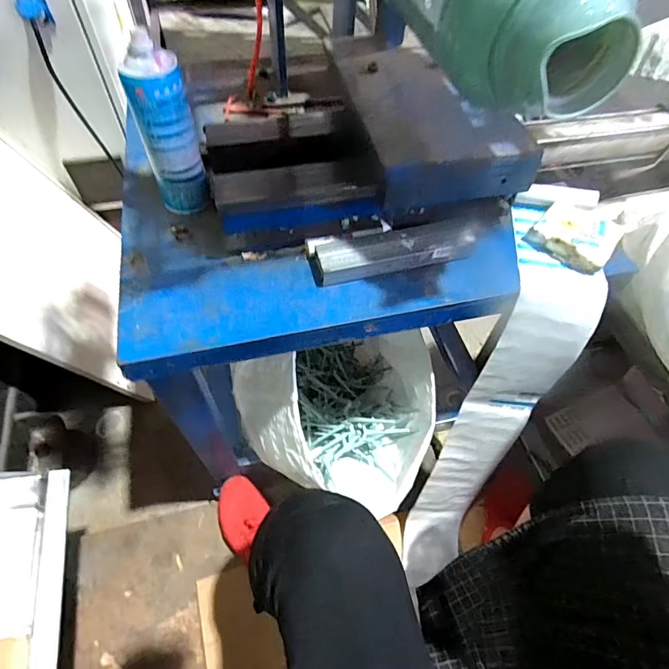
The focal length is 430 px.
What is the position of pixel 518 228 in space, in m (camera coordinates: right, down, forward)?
(0.259, -0.149, 0.600)

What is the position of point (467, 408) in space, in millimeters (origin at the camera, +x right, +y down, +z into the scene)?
(204, 113, 655)

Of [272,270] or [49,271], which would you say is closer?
[272,270]

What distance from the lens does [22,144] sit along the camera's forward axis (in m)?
1.10

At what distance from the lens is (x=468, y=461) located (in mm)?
725

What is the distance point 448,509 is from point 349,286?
1.726 feet

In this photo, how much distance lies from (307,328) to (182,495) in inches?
30.00

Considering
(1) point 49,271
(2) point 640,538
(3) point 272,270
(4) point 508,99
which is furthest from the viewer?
(1) point 49,271

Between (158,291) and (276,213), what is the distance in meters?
0.18

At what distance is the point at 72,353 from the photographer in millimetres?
967

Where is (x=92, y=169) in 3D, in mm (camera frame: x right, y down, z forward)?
(-692, -471, 1220)

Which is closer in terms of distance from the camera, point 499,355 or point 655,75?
point 499,355

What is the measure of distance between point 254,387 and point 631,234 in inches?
25.58

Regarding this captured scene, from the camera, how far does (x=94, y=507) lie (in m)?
0.99

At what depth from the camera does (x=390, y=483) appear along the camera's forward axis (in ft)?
2.46

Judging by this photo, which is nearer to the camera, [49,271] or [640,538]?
[640,538]

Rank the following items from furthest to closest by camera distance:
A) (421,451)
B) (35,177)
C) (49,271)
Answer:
1. (35,177)
2. (49,271)
3. (421,451)

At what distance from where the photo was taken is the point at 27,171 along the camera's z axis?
108.8 centimetres

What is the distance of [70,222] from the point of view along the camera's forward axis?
3.713 ft

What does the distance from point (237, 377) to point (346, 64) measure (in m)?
0.54

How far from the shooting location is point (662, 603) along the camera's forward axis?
382 millimetres

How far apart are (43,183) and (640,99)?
1.48 m

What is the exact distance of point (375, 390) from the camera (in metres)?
0.94
